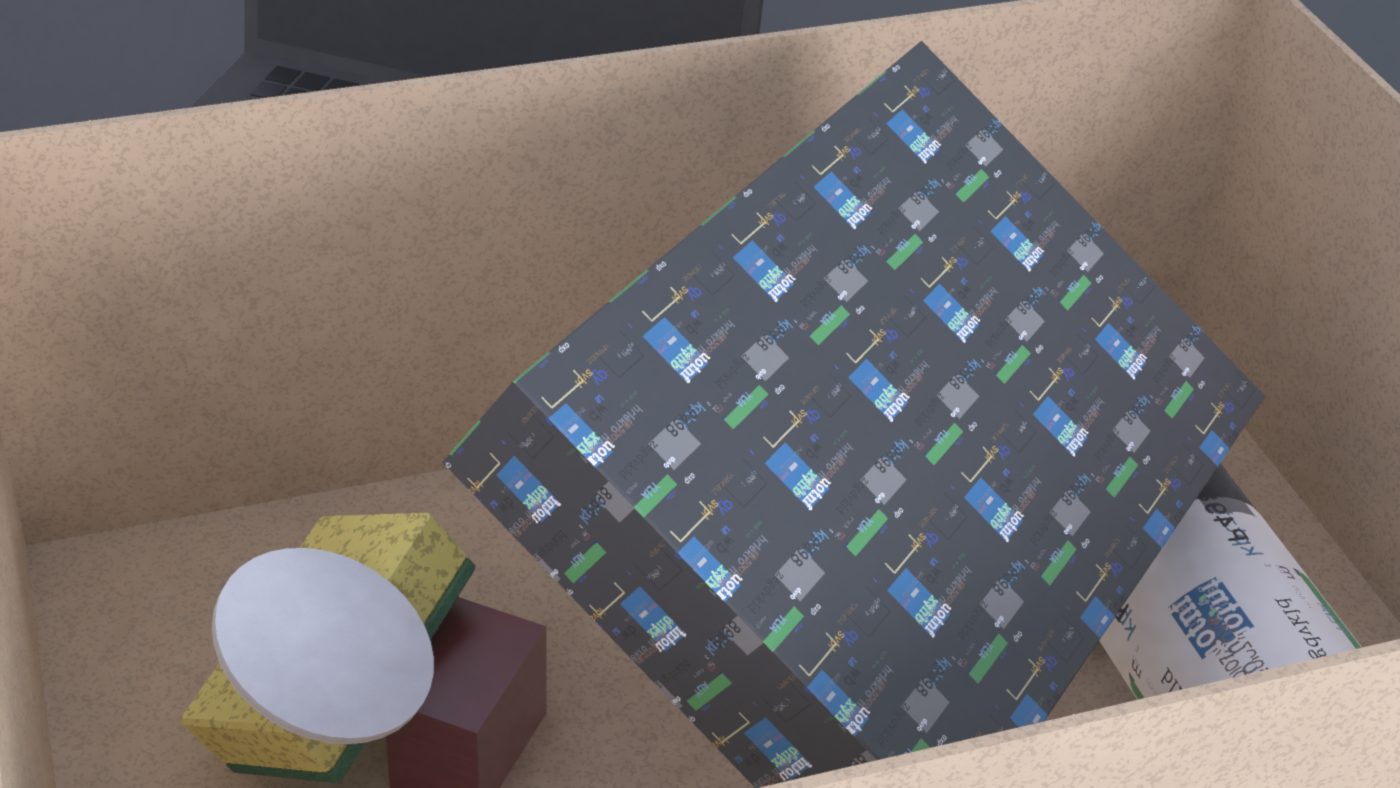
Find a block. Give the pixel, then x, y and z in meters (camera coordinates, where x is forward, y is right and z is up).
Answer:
[474,702], at (0.831, -0.089, -0.122)

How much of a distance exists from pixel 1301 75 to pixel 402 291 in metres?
0.422

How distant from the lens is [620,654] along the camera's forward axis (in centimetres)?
92.6

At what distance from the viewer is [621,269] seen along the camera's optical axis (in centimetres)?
97.1

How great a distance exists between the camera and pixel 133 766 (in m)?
0.866

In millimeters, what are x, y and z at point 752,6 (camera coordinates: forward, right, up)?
(1174, 29, 217)

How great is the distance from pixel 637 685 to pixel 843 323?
229mm

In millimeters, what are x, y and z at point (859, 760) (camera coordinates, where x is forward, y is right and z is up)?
(674, 51, -118)

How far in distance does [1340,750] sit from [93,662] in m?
0.523

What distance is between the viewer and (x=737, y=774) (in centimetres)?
87.7

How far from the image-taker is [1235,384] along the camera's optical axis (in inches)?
33.97

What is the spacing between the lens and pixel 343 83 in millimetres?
1258

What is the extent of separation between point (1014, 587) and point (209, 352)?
38.6 cm

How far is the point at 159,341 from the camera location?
0.914m

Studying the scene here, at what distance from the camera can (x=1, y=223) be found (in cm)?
85.3

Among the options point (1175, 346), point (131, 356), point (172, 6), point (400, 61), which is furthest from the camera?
point (172, 6)

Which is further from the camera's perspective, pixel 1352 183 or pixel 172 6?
pixel 172 6

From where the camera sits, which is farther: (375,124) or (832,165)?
(375,124)
